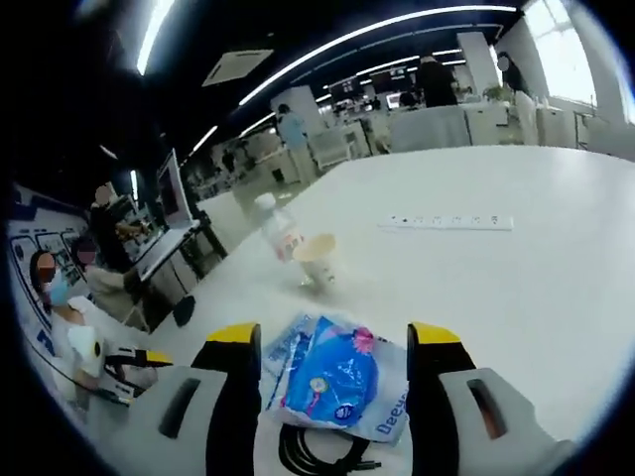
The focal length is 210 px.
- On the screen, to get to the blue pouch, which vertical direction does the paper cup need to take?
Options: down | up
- down
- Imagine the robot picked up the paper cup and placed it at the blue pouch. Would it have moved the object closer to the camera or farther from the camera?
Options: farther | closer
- closer
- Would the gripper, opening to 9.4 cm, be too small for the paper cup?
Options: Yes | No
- No
